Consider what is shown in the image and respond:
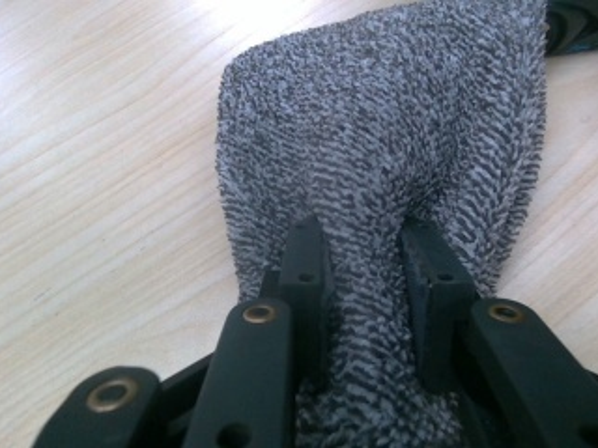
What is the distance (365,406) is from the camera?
72mm

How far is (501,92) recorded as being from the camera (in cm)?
9.8

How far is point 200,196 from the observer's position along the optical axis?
6.21 inches

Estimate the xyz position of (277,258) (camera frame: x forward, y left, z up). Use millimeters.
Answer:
(98, 5, -8)

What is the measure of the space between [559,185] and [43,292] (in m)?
0.187

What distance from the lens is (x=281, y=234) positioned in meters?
0.099

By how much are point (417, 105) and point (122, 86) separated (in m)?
0.149

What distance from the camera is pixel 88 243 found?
0.522 ft

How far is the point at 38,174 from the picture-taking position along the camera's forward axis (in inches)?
7.03

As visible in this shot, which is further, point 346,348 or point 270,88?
point 270,88

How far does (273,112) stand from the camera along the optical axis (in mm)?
107

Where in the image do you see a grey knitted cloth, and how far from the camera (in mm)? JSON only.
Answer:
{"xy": [391, 140], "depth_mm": 93}

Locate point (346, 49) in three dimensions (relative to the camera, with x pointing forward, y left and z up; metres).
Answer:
(0.110, -0.013, 0.048)

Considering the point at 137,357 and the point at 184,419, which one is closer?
the point at 184,419

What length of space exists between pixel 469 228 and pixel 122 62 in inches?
7.09

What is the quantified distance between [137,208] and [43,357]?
0.199 feet

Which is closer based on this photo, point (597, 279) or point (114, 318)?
point (597, 279)

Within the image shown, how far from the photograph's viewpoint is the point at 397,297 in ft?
0.272
